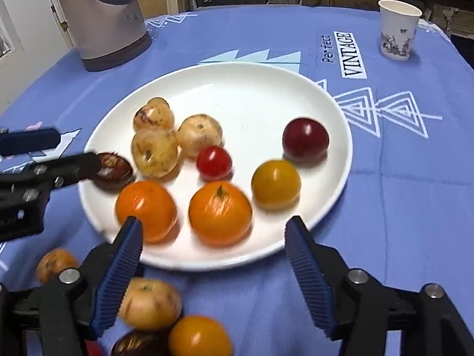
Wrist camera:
If the red tomato located at <214, 163> were pushed sideways until it fit snugly against the brown chestnut, which way would it travel in the photo, right or left? Answer: left
Suppose a detector swapped the horizontal pixel positions of the paper cup and the red tomato located at <214, 163>, with x growing rightward. Would the x-value it gives the paper cup be too small or too large? Answer: too small
Does the brown chestnut come after or before the image centre in a left-to-right scan? Answer: before
If depth is the z coordinate along the optical axis, pointing away from the lens, is the depth of the yellow tomato located at <275, 183> higher than that of the paper cup? Answer: no
To move the paper cup onto the spot of the dark plum by the shortest path, which way does it go in the image, right or left? Answer: left
Of the statements the yellow tomato located at <275, 183> is nearer or the paper cup is nearer, regarding closeness to the lens, which one holds? Answer: the yellow tomato is nearer
